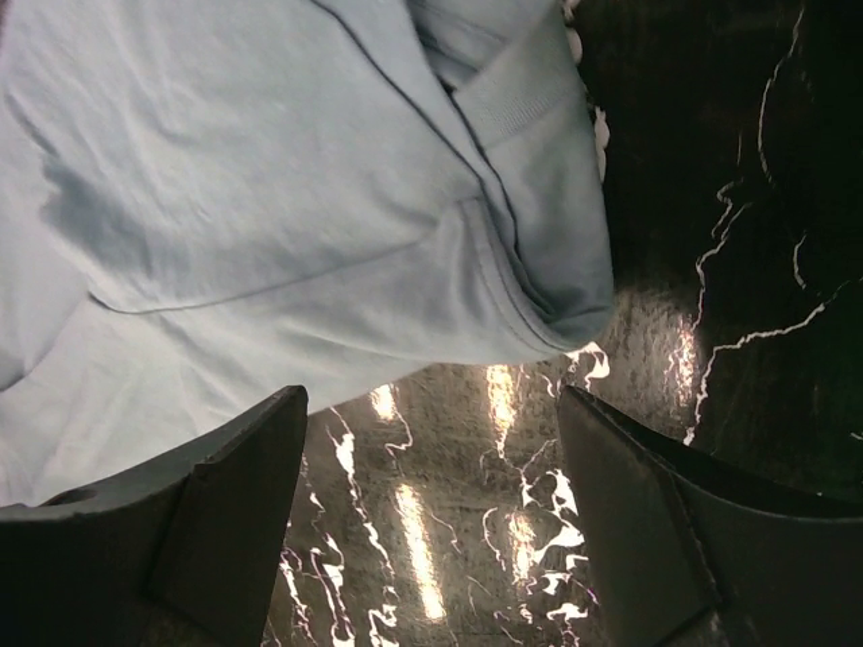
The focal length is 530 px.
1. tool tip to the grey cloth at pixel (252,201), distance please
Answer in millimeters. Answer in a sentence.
The grey cloth at pixel (252,201) is located 133 millimeters from the end effector's fingertips.
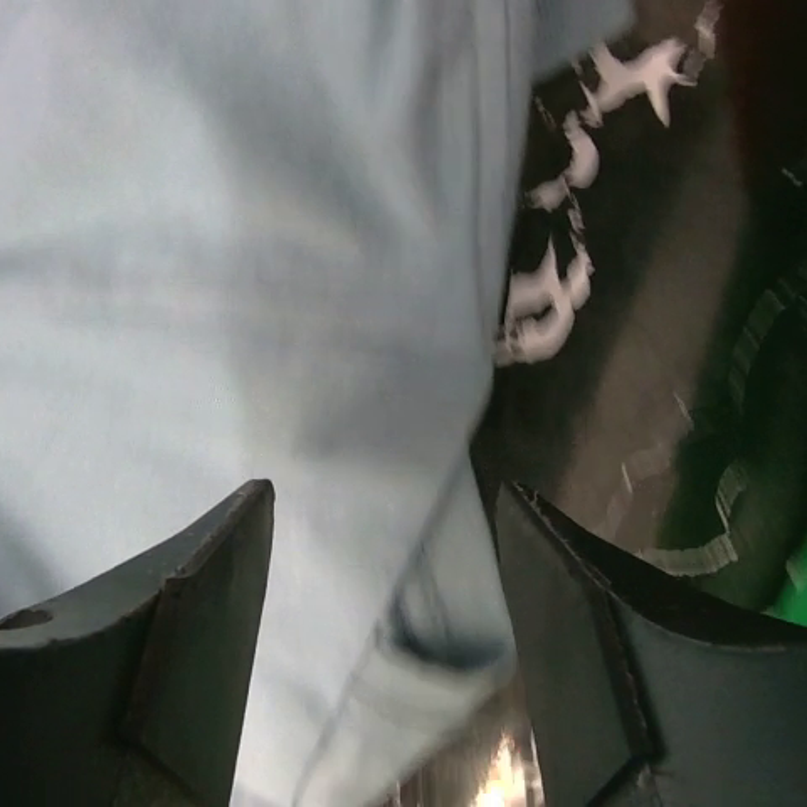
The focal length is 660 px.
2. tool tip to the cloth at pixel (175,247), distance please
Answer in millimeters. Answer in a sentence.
The cloth at pixel (175,247) is located 77 millimeters from the end effector's fingertips.
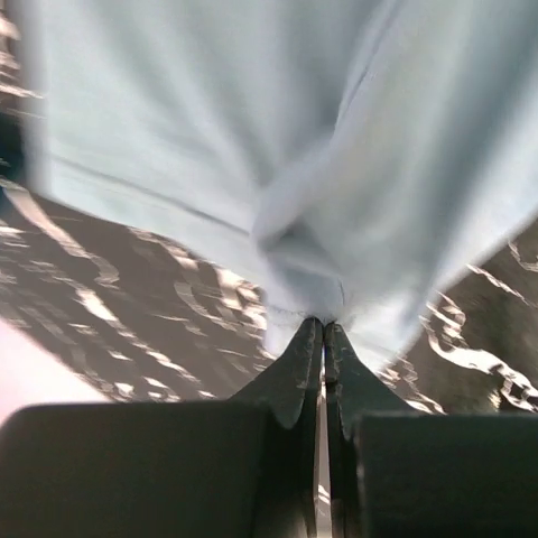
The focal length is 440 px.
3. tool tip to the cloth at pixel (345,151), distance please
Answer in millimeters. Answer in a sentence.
The cloth at pixel (345,151) is located 67 millimeters from the end effector's fingertips.
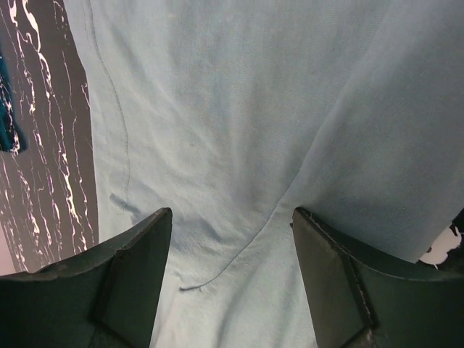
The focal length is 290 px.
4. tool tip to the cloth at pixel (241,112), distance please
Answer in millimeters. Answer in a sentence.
The cloth at pixel (241,112) is located 54 millimeters from the end effector's fingertips.
